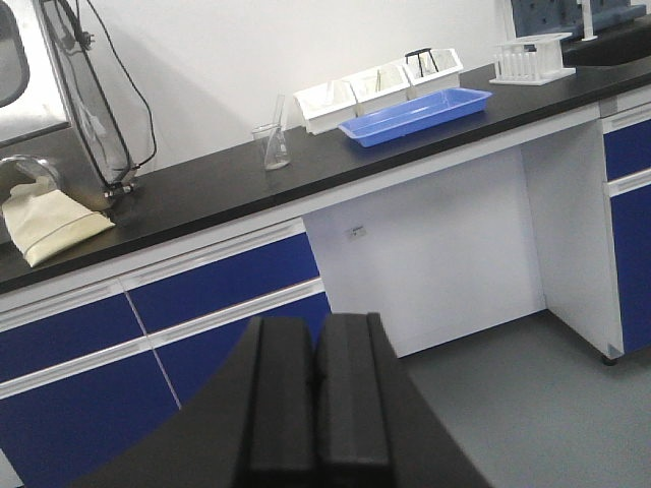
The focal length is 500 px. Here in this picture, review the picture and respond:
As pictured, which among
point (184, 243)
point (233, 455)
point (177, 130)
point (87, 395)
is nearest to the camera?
point (233, 455)

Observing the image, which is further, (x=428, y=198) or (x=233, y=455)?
(x=428, y=198)

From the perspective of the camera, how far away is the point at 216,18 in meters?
1.567

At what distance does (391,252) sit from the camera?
148.5 centimetres

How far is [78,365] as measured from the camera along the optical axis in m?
1.076

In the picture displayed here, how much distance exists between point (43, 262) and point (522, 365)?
4.164 feet

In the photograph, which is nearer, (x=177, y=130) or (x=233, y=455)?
(x=233, y=455)

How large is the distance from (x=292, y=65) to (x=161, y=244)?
873 mm

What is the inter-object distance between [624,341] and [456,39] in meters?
1.042

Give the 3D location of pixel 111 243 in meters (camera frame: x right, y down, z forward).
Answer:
(-0.409, 0.038, 1.007)

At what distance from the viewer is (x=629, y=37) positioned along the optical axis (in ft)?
5.060

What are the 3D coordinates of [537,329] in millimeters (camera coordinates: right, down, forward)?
(688, 330, 1587)

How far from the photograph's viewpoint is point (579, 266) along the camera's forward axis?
1349mm

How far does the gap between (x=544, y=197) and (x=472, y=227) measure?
21.0cm

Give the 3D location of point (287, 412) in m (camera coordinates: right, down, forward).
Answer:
(-0.005, 0.031, 0.083)

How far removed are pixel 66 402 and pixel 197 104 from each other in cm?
95.7

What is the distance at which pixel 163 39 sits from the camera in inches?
61.63

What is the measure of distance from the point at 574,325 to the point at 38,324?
139.5 cm

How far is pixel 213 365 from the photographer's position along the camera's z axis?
111.1cm

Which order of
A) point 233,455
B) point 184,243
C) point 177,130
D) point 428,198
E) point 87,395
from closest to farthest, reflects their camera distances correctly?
point 233,455
point 184,243
point 87,395
point 428,198
point 177,130

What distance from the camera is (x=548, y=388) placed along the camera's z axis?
1360 millimetres

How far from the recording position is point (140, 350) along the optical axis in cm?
108.3
